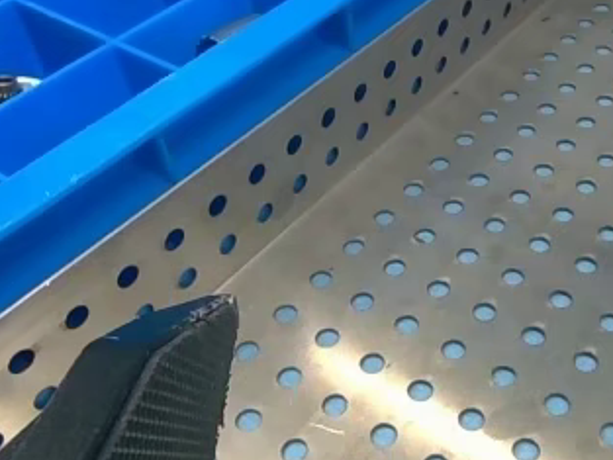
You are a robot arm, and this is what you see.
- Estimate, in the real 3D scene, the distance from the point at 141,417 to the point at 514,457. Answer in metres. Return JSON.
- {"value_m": 0.148}
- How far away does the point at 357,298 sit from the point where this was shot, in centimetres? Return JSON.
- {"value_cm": 24.3}
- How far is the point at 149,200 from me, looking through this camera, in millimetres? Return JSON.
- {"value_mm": 222}
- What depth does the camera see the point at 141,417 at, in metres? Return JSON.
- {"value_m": 0.073}
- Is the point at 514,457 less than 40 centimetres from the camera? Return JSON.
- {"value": true}
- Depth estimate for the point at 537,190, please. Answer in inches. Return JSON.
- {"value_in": 10.5}
